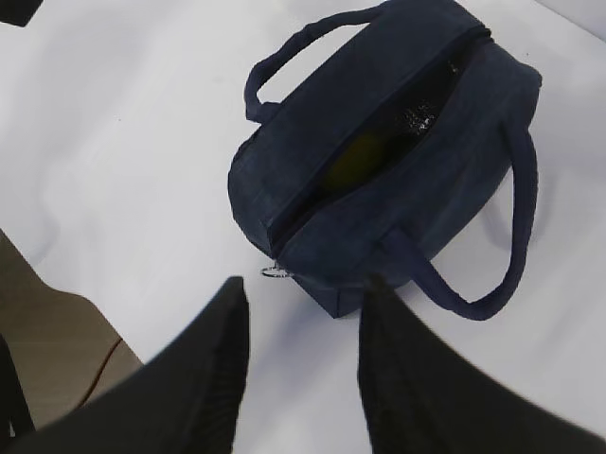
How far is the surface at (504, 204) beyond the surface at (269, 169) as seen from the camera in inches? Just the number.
6.8

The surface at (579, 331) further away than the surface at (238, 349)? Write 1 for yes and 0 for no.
1

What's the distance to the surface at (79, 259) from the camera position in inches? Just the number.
19.7

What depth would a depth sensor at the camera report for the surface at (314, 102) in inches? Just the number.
11.4

